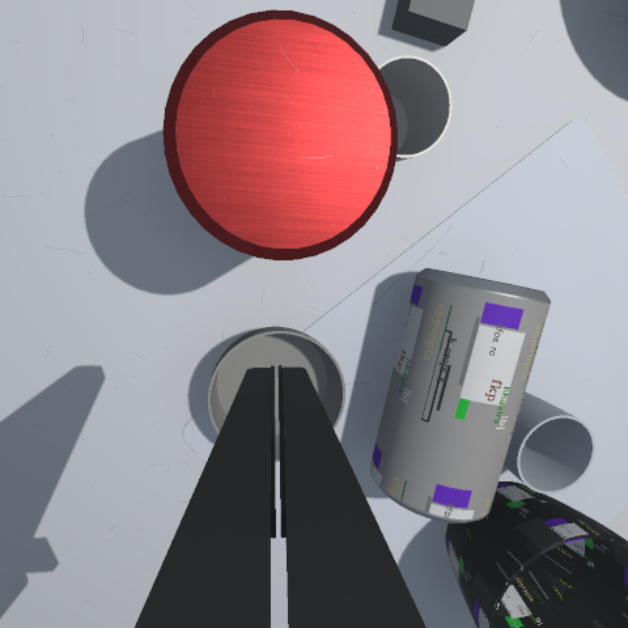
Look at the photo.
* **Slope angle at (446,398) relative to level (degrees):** 35 degrees
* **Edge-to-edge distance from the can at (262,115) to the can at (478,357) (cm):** 6.0 centimeters
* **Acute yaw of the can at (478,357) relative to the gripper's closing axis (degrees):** 79 degrees
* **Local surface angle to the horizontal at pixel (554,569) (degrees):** 77 degrees
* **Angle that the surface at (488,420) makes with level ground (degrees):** 3 degrees
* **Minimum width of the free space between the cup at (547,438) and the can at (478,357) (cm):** 0.7 centimeters
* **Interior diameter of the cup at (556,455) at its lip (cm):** 4.4 centimeters
